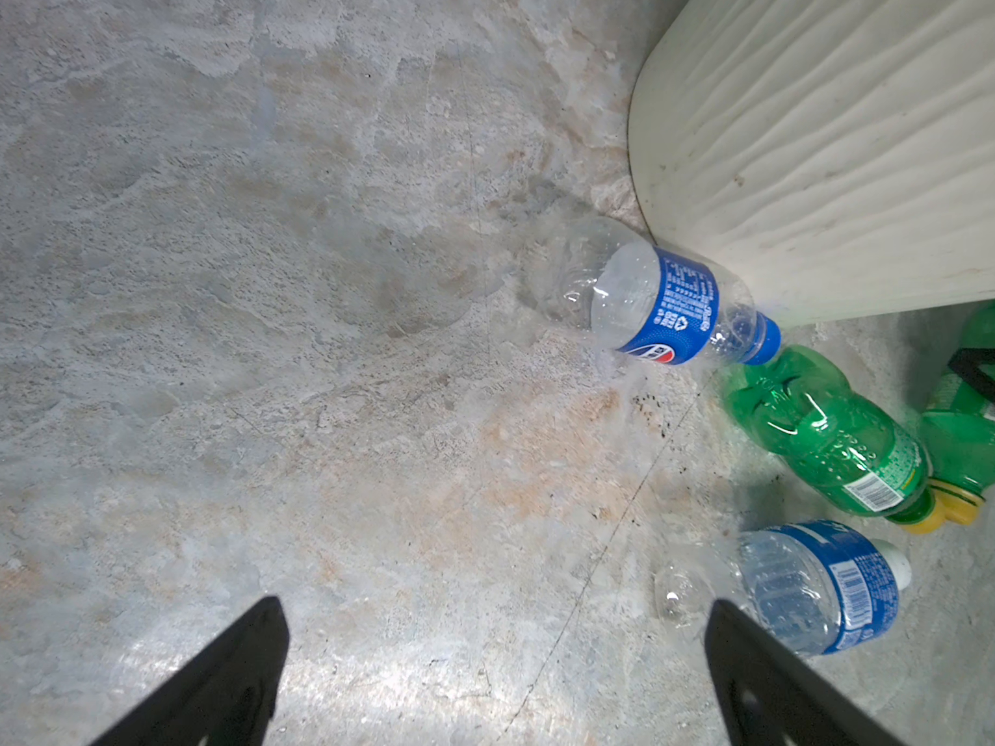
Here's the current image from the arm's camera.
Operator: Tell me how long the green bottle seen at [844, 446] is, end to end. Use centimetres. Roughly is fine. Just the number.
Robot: 16
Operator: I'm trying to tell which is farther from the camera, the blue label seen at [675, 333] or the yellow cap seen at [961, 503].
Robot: yellow cap
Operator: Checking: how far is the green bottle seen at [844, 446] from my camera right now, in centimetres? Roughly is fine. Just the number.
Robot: 25
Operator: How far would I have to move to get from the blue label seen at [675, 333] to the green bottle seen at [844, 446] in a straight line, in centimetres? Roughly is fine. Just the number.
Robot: 13
